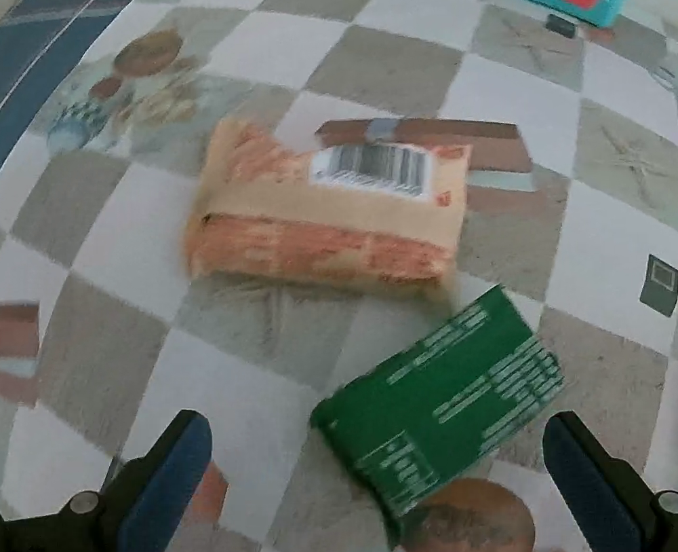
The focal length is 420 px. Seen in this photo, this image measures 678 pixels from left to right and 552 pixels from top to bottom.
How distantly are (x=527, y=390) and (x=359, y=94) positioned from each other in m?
0.14

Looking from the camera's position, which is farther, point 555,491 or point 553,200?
point 553,200

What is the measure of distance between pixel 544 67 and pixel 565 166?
6.4cm

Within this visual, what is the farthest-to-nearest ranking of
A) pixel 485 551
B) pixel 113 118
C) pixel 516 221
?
pixel 113 118
pixel 516 221
pixel 485 551

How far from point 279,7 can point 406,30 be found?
2.98 inches

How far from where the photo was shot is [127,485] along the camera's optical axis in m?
0.07

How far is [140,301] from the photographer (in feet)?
0.48

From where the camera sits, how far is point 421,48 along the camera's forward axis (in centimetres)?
18.0

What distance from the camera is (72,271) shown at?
0.15 metres

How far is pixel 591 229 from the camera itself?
141mm

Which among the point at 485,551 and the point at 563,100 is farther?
the point at 563,100

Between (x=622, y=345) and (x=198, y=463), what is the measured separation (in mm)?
144

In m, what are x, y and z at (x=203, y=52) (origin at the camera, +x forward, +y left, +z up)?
(0.192, 0.074, 0.119)

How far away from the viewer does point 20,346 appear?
0.475ft

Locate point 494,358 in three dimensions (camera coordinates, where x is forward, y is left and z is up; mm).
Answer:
(113, -45, -24)

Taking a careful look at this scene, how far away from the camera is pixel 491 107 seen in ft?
0.54

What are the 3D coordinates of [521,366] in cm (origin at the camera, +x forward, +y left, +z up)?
(11.1, -5.3, -2.6)

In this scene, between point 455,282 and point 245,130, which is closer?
point 455,282

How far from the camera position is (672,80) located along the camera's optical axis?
0.17 metres

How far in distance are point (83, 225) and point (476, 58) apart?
19.9cm

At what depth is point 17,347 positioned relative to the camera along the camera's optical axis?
145 mm

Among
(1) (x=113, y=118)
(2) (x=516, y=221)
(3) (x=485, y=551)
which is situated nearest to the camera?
(3) (x=485, y=551)

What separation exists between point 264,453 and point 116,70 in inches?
8.61
